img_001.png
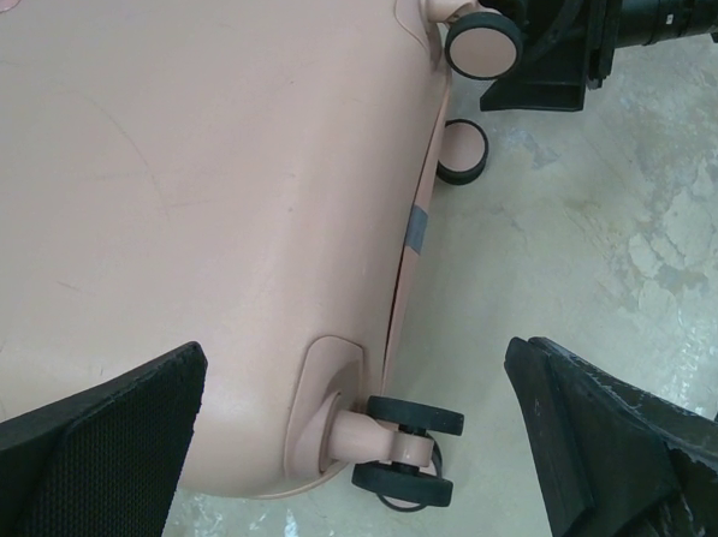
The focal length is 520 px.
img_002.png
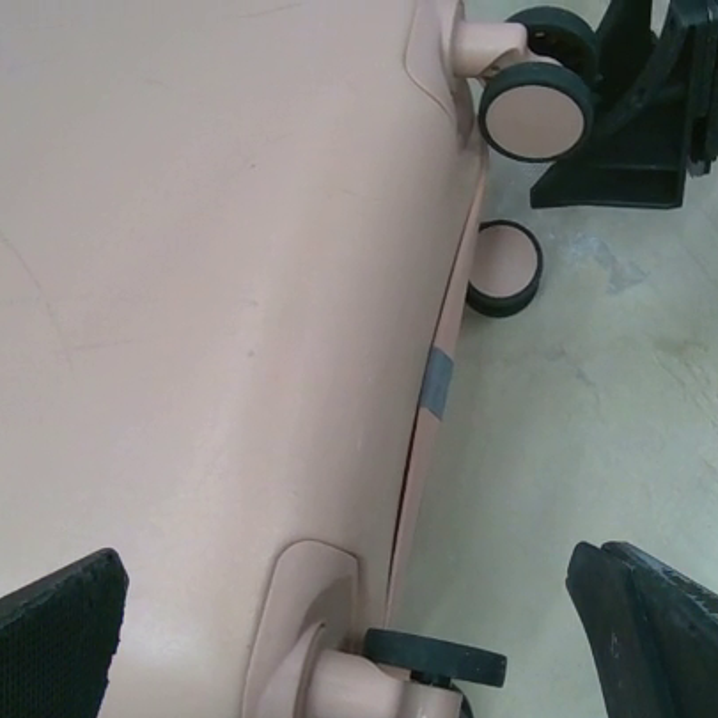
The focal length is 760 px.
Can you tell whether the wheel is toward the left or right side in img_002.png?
right

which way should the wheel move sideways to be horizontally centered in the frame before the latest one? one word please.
left

